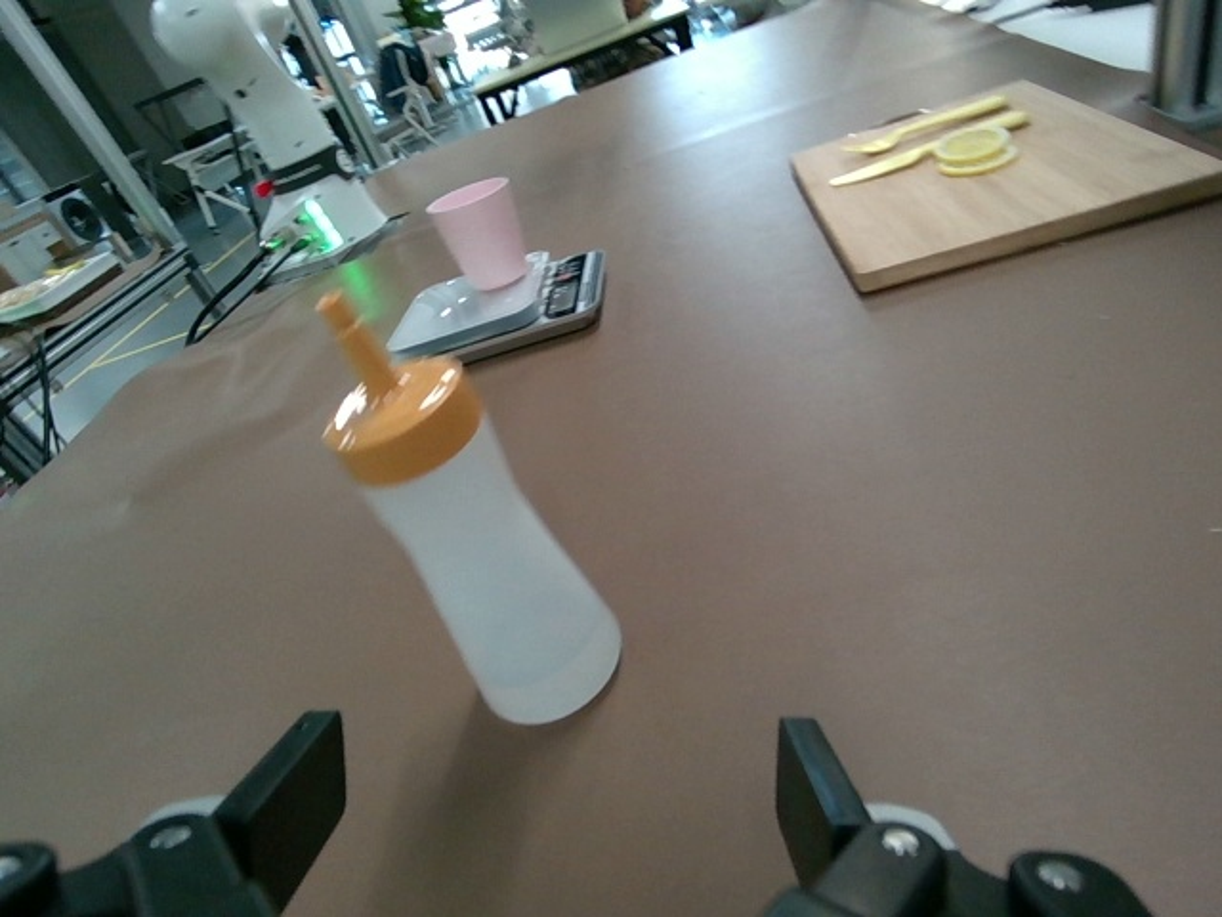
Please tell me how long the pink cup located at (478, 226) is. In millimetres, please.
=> 99 millimetres.
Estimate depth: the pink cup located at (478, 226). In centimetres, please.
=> 64.5 centimetres.
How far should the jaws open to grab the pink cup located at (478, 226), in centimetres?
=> 6.7 centimetres.
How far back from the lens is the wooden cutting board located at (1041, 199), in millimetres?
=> 526 millimetres.
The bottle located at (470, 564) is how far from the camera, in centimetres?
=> 27.6 centimetres.
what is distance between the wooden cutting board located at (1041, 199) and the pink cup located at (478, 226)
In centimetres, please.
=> 44.2 centimetres.
